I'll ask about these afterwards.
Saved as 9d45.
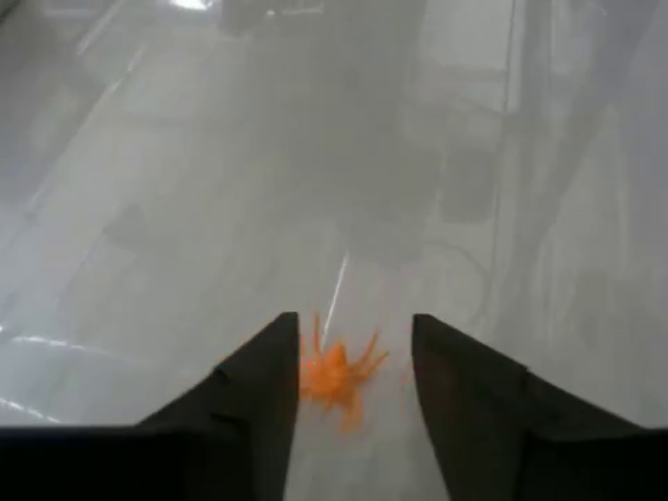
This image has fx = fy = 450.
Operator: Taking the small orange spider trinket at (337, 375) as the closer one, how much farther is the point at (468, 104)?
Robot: About 5.4 centimeters further away.
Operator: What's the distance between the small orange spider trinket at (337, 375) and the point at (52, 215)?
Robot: Approximately 13.5 centimeters.
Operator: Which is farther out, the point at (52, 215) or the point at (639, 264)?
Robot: Looks like the point at (52, 215).
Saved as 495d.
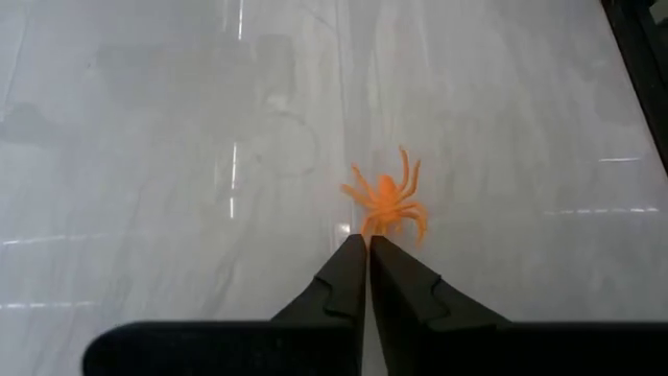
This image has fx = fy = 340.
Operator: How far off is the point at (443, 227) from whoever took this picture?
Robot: It's 11.6 centimeters away.
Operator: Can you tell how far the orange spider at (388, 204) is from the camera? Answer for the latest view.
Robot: It's about 11.7 centimeters away.
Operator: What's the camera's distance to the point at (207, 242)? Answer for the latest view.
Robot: 11.1 centimeters or so.
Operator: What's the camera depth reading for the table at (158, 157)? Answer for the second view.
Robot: I'd estimate 11.8 centimeters.
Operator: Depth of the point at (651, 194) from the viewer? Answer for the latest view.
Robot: The point at (651, 194) sits about 12.4 centimeters away.
